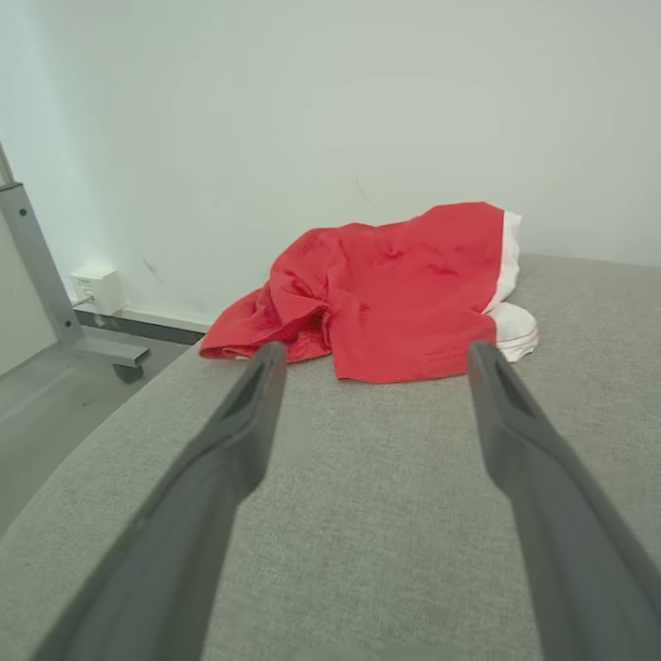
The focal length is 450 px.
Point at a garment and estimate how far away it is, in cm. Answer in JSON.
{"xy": [386, 292], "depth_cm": 39.9}
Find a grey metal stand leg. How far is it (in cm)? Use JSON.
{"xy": [54, 288], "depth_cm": 82.4}
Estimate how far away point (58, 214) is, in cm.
86.6
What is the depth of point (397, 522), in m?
0.23
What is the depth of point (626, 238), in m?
0.61
